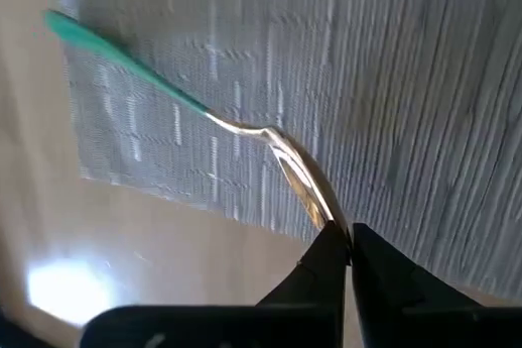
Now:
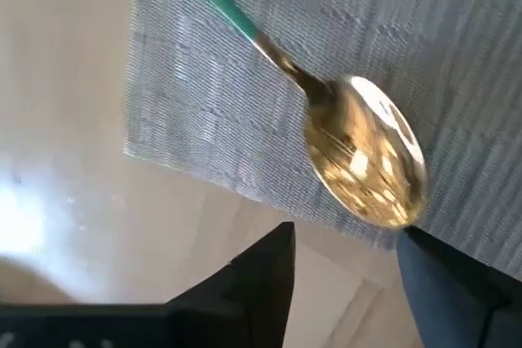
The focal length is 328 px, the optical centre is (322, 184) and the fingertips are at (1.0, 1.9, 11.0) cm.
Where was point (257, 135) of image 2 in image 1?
[168, 150]
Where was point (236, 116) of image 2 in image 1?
[151, 137]
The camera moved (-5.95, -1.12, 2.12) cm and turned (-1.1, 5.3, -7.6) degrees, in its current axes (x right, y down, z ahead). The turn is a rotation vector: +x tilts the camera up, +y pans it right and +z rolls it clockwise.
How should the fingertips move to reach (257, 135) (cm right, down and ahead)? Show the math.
In image 1: (168, 150)
Lens distortion: small
Corrected for the turn = (168, 150) rotated by (1.1, -5.3, 7.6) degrees = (135, 119)
Parallax in x = 135 - 257 = -122 px
Pixels from centre = 135 - 322 = -187 px
Depth = (focal length * move right - pixels from centre * move ahead) / parallax = (328 * (-5.95) - (-187) * 2.12) / (-122) = (-1951.6 - (-396.44)) / (-122) = -1555.16 / (-122) = 12.7 cm
Right of the camera = (x - centre x) * depth / focal length = (257 - 322) * 12.7 / 328 = -2.5 cm
Down from the camera = (y - centre y) * depth / focal length = (135 - 184) * 12.7 / 328 = -1.9 cm
From the fingertips = (right, down, depth) - fingertips = (-2.5, -1.9, 12.7) - (1.0, 1.9, 11.0) = (-3.5, -3.8, 1.7) cm
Between the fingers? no
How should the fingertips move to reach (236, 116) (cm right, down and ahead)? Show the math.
In image 1: (151, 137)
Lens distortion: small
Corrected for the turn = (151, 137) rotated by (1.1, -5.3, 7.6) degrees = (118, 102)
Parallax in x = 118 - 236 = -118 px
Pixels from centre = 118 - 322 = -204 px
Depth = (focal length * move right - pixels from centre * move ahead) / parallax = (328 * (-5.95) - (-204) * 2.12) / (-118) = (-1951.6 - (-432.48)) / (-118) = -1519.12 / (-118) = 12.9 cm
Right of the camera = (x - centre x) * depth / focal length = (236 - 322) * 12.9 / 328 = -3.4 cm
Down from the camera = (y - centre y) * depth / focal length = (116 - 184) * 12.9 / 328 = -2.7 cm
From the fingertips = (right, down, depth) - fingertips = (-3.4, -2.7, 12.9) - (1.0, 1.9, 11.0) = (-4.4, -4.6, 1.9) cm
Between the fingers? no
